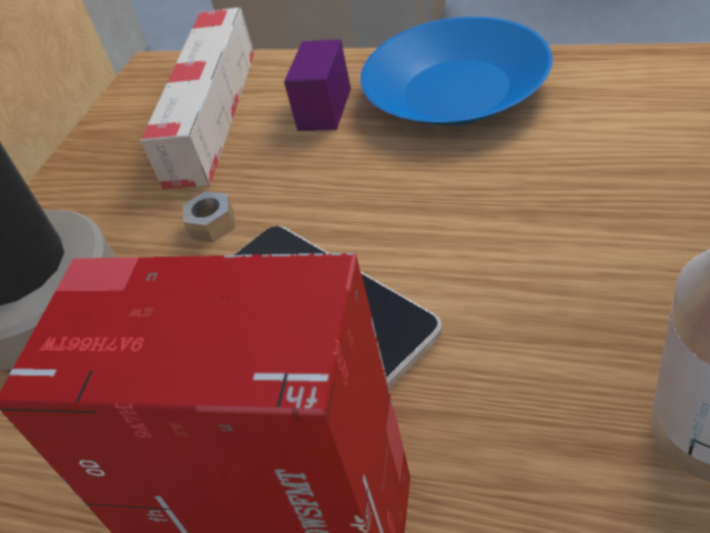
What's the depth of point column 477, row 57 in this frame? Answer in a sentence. Its depth is about 0.617 m.
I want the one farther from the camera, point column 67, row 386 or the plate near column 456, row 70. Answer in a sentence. The plate near column 456, row 70 lies farther out.
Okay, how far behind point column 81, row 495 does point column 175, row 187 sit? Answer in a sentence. It's 0.285 m deeper.
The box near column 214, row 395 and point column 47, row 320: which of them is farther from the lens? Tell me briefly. Farther: point column 47, row 320
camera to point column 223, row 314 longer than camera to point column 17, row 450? Nope.
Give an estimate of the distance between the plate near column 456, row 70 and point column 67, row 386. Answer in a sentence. I get 0.455 m.
